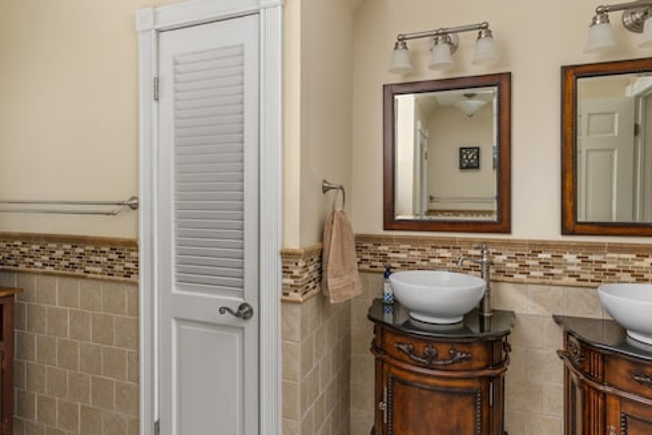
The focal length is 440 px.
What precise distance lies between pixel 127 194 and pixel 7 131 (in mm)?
883

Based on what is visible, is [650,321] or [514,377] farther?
[514,377]

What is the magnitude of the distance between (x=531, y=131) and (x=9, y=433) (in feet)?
9.55

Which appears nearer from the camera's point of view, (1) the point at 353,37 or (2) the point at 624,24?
(2) the point at 624,24

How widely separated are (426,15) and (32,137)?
208 cm

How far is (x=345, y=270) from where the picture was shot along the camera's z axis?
75.4 inches

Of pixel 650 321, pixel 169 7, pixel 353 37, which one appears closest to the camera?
pixel 650 321

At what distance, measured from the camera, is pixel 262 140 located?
171 centimetres

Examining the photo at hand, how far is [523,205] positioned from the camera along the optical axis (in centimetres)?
211

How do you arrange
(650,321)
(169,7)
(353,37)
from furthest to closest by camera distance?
(353,37) → (169,7) → (650,321)

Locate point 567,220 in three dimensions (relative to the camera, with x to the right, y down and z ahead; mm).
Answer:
(1098, 16, 2030)

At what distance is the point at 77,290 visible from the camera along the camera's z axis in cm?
207

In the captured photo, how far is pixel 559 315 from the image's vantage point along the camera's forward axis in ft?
6.63

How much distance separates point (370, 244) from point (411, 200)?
1.04 feet

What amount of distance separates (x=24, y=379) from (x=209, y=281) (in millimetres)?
1284

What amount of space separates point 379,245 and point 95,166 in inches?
57.5

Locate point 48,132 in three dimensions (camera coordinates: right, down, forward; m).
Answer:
(-1.38, -0.42, 2.15)

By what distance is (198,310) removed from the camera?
1820mm

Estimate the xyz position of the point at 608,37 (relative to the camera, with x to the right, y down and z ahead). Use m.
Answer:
(1.15, -0.73, 1.86)

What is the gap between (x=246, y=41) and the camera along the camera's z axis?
1750 millimetres

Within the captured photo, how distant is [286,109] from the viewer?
5.57ft

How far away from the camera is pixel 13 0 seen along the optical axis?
2.24 m
